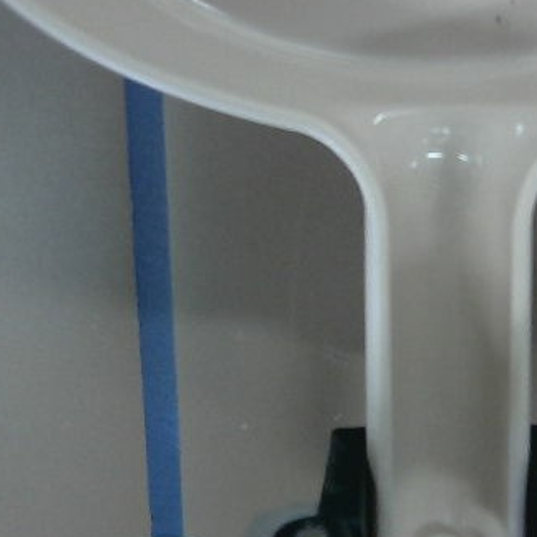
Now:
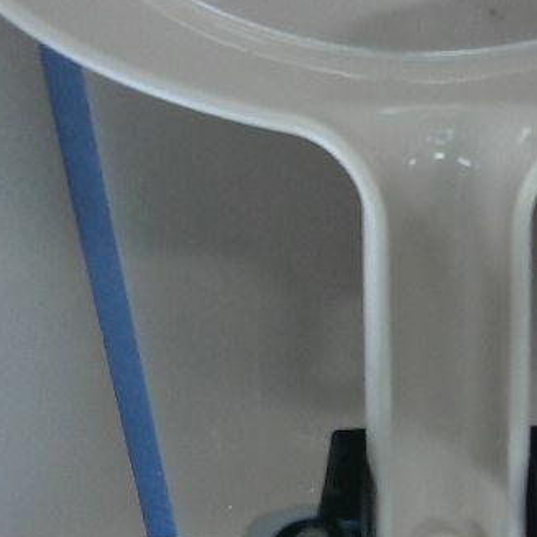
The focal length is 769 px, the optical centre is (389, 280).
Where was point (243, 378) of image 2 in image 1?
[281, 272]
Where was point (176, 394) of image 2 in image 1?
[204, 284]
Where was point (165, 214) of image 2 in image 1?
hidden
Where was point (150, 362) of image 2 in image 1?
[181, 242]
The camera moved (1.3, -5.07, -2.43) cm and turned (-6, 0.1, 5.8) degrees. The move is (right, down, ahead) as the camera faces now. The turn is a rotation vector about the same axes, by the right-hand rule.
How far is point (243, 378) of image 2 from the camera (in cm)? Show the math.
Same point in image 1: (281, 272)
Lens distortion: small
With the camera's turn undone = (281, 272) rotated by (6, -0.1, -5.8) degrees = (275, 202)
Disparity in y = 202 - 378 = -176 px
Pixels from centre = 202 - 280 = -78 px
Depth = (focal length × move down - pixels from centre × move ahead) / disparity = (769 × (-5.07) - (-78) × (-2.43)) / (-176) = (-3898.83 - 189.54) / (-176) = -4088.37 / (-176) = 23.2 cm
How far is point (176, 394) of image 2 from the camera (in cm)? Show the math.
Same point in image 1: (204, 284)
Lens distortion: small
With the camera's turn undone = (204, 284) rotated by (6, -0.1, -5.8) degrees = (199, 222)
Disparity in y = 222 - 394 = -172 px
Pixels from centre = 222 - 280 = -58 px
Depth = (focal length × move down - pixels from centre × move ahead) / disparity = (769 × (-5.07) - (-58) × (-2.43)) / (-172) = (-3898.83 - 140.94) / (-172) = -4039.77 / (-172) = 23.5 cm
